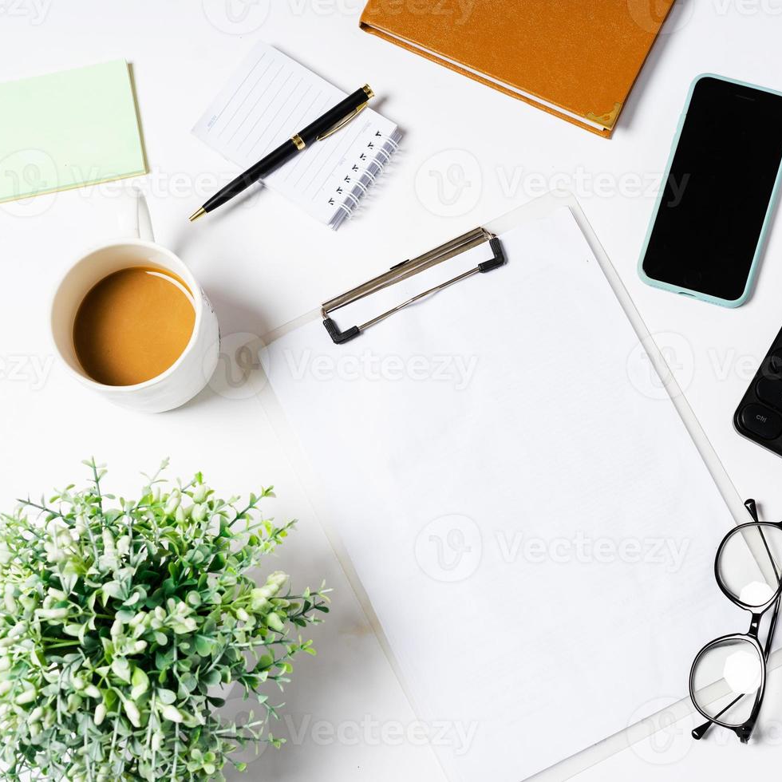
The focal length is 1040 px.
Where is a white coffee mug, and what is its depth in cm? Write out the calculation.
Location: (189, 357)
Opposite edges: (98, 247), (182, 402)
Size in the image = sqrt((182 - 98)^2 + (402 - 247)^2) = 176 px
Real size ≈ 10.1 cm
Depth = focal length * real size / size in the image = 1040 * 10.1 / 176 = 59.7 cm
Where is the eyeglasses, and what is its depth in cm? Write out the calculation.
Location: (744, 652)
Opposite edges: (720, 724), (753, 499)
Size in the image = sqrt((753 - 720)^2 + (724 - 499)^2) = 227 px
Real size ≈ 13.8 cm
Depth = focal length * real size / size in the image = 1040 * 13.8 / 227 = 63.2 cm
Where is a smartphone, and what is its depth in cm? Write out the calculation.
Location: (718, 191)
Opposite edges: (688, 294), (751, 85)
Size in the image = sqrt((751 - 688)^2 + (294 - 85)^2) = 218 px
Real size ≈ 14.0 cm
Depth = focal length * real size / size in the image = 1040 * 14.0 / 218 = 66.8 cm
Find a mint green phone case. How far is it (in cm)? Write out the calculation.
Location: (765, 215)
Opposite edges: (697, 297), (758, 85)
Size in the image = sqrt((758 - 697)^2 + (297 - 85)^2) = 221 px
Real size ≈ 14.1 cm
Depth = focal length * real size / size in the image = 1040 * 14.1 / 221 = 66.4 cm
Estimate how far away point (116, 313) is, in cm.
61.1
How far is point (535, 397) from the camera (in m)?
0.65
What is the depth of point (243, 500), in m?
0.64
